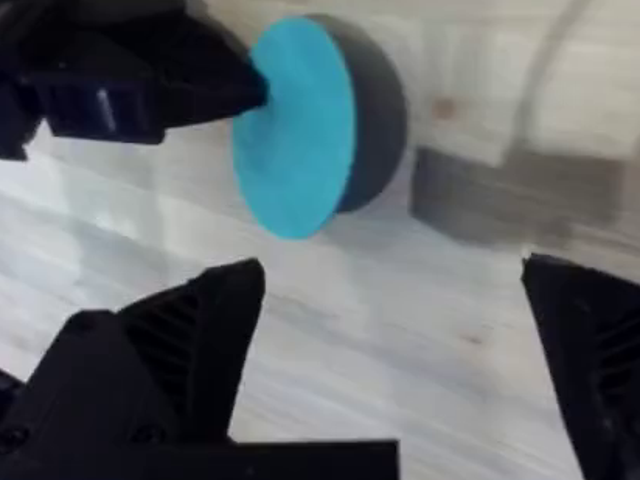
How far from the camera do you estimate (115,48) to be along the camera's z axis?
0.281 meters

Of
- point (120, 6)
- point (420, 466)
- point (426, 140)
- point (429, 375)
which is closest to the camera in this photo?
point (426, 140)

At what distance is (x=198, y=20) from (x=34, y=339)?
15.99 inches

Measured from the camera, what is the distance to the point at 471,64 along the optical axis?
0.261 meters

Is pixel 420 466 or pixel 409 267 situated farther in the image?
pixel 420 466

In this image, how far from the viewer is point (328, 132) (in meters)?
0.281

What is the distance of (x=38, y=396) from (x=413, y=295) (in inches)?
8.82

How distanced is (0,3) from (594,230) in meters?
0.294

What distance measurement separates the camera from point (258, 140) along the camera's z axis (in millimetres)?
327

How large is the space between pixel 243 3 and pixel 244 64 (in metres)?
0.038

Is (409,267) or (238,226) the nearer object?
(409,267)

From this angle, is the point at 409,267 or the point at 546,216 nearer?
the point at 546,216

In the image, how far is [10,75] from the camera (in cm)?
26.6

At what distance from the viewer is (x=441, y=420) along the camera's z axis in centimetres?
34.5

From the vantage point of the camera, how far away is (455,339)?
319 mm

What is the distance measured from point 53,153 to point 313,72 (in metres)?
0.272

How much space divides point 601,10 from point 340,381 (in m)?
0.268

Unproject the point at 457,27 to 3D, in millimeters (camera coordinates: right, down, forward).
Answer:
(64, -100, 259)

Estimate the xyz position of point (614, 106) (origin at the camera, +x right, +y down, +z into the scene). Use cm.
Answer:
(12.7, -5.8, 23.2)

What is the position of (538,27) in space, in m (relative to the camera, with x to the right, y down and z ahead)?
(0.096, -0.094, 0.239)

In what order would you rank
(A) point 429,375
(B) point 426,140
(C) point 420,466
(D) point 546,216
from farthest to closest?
(C) point 420,466 → (A) point 429,375 → (B) point 426,140 → (D) point 546,216

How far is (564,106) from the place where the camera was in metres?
0.244

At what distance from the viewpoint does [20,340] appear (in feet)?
2.000
